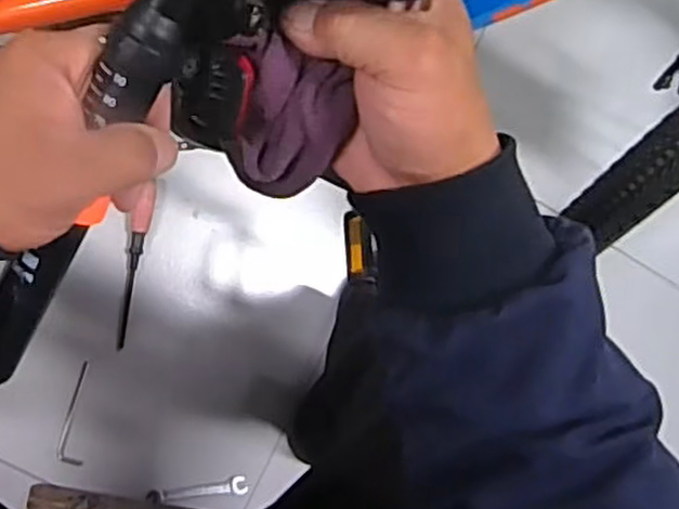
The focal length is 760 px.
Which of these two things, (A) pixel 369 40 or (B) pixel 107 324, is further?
(B) pixel 107 324

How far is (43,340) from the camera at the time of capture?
0.824 metres

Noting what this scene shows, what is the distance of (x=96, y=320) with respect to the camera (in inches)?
33.59

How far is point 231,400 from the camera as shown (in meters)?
0.922

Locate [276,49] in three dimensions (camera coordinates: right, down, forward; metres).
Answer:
(-0.030, -0.090, 0.337)

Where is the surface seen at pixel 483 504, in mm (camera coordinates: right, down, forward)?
(66, 122, 389)

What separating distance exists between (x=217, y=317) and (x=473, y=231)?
1.898 ft

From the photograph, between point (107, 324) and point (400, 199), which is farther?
point (107, 324)

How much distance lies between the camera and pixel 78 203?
0.300 m

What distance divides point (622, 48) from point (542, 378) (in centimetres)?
83.6

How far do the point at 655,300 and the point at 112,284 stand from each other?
28.87 inches

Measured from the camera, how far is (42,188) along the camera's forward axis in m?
0.288

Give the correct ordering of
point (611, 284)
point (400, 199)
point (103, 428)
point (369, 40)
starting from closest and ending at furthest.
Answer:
point (369, 40) < point (400, 199) < point (103, 428) < point (611, 284)

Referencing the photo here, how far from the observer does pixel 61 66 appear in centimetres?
29.2

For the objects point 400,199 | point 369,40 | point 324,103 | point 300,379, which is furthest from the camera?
point 300,379

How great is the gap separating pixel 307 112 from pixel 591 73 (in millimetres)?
827

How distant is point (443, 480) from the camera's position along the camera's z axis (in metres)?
0.403

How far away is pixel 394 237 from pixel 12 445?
0.595m

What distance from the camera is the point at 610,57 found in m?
1.087

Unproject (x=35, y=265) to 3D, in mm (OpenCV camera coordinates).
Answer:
(-142, 5, 334)

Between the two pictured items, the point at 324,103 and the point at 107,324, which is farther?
the point at 107,324

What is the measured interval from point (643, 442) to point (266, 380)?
605 millimetres

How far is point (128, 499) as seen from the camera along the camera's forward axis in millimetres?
855
